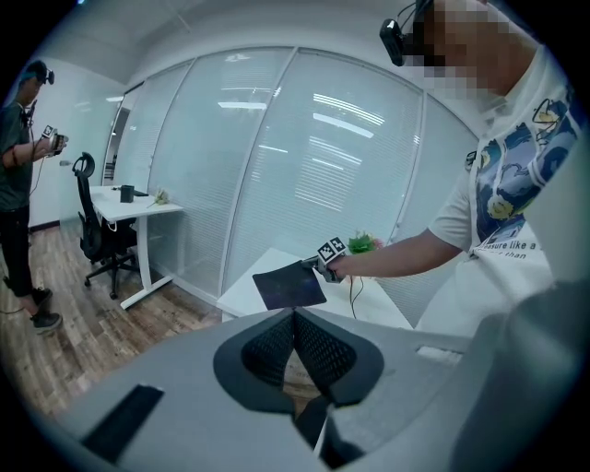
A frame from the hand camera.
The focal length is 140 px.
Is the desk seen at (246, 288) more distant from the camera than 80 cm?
no
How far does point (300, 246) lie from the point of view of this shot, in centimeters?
98.2
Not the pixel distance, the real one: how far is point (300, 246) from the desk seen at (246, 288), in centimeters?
55.2
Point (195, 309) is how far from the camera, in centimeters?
105.7
